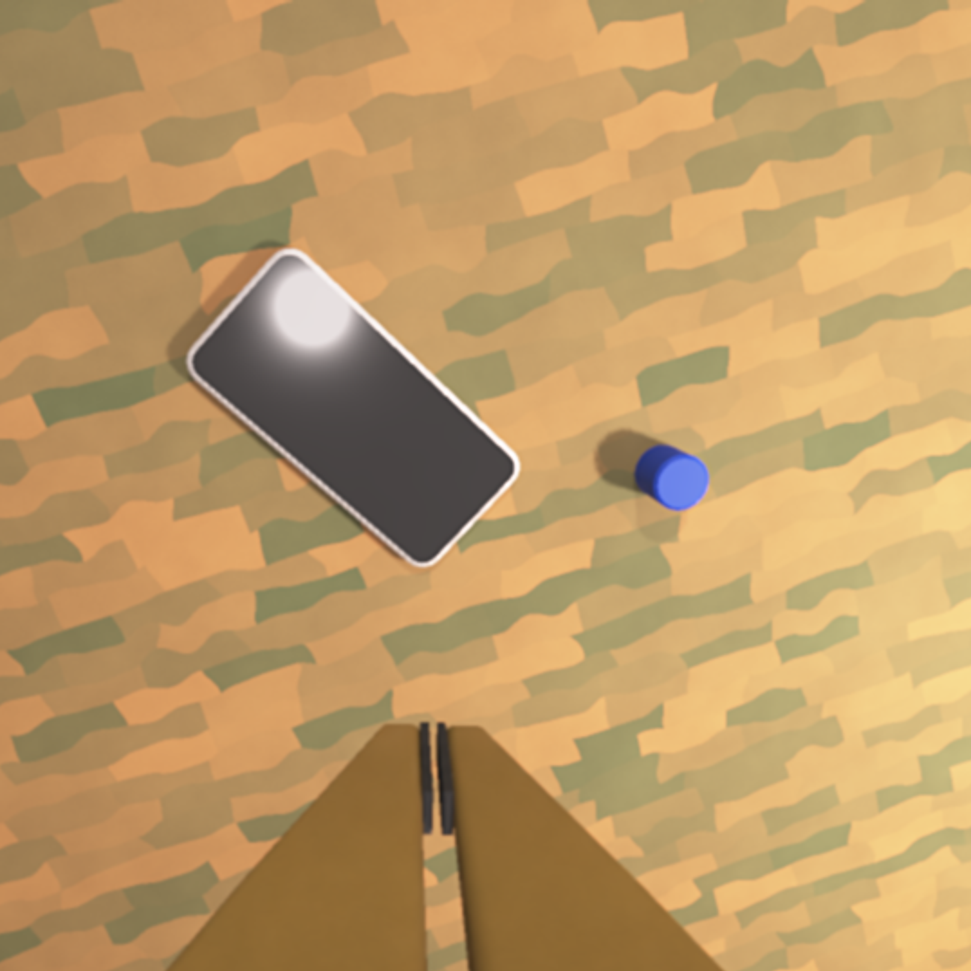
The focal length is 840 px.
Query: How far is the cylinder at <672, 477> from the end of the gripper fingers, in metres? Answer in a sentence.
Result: Measured at the fingertips, my distance to the cylinder at <672, 477> is 0.276 metres.
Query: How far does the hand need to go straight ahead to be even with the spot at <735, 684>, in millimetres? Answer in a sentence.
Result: The approach depth from the fingertips to the spot at <735, 684> is about 303 millimetres.
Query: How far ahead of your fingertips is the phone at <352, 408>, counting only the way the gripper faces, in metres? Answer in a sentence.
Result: Projected onto the approach axis, the distance from the fingertips to the phone at <352, 408> comes to 0.244 metres.
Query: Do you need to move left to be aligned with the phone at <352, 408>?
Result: yep
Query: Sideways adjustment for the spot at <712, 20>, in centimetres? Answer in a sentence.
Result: The arm's lateral step to align the jaws with the spot at <712, 20> is 12.1 centimetres to the right.
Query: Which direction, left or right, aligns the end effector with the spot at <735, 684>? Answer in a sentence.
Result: Relative to the gripper, the spot at <735, 684> is on the right.
